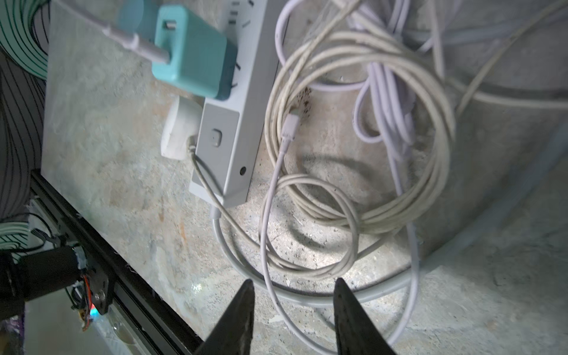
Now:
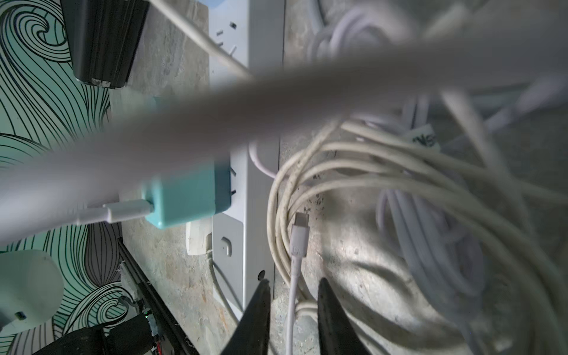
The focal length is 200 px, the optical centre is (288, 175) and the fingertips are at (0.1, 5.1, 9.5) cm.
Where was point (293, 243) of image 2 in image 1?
[285, 128]
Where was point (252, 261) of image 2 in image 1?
[238, 154]
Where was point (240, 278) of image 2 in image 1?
[224, 169]
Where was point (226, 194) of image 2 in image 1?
[227, 85]
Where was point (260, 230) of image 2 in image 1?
[251, 126]
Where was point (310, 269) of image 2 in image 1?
[289, 167]
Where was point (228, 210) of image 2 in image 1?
[225, 102]
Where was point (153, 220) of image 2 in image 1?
[166, 73]
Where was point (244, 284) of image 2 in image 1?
[228, 175]
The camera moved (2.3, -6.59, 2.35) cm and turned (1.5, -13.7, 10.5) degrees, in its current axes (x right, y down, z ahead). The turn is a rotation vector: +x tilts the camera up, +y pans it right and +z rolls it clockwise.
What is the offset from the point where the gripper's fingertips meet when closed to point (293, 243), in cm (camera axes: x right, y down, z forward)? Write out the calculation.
In image 1: (285, 128)
Lens distortion: small
With the camera's turn undone = (285, 128) rotated by (-1.5, 13.7, -10.5) degrees = (325, 130)
Shift in y = 130 - 243 = -113 px
Pixels from centre = 130 - 175 = -45 px
Depth = (focal length * move down - pixels from centre * move ahead) / shift = (200 * (-6.59) - (-45) * 2.35) / (-113) = (-1318 - (-105.75)) / (-113) = -1212.25 / (-113) = 10.7 cm
Right of the camera ≈ 0.3 cm
Down from the camera ≈ 3.4 cm
From the fingertips = (right, down, depth) - fingertips = (0.3, 3.4, 10.7) - (0.1, 5.1, 9.5) = (0.2, -1.7, 1.2) cm
Is that point where the fingertips would close? no
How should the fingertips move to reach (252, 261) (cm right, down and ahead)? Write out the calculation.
In image 1: (238, 154)
Lens distortion: small
With the camera's turn undone = (238, 154) rotated by (-1.5, 13.7, -10.5) degrees = (284, 165)
Shift in y = 165 - 261 = -96 px
Pixels from centre = 165 - 175 = -10 px
Depth = (focal length * move down - pixels from centre * move ahead) / shift = (200 * (-6.59) - (-10) * 2.35) / (-96) = (-1318 - (-23.5)) / (-96) = -1294.5 / (-96) = 13.5 cm
Right of the camera ≈ -2.5 cm
Down from the camera ≈ 5.5 cm
From the fingertips = (right, down, depth) - fingertips = (-2.5, 5.5, 13.5) - (0.1, 5.1, 9.5) = (-2.6, 0.4, 4.0) cm
Is that point where the fingertips would close? no
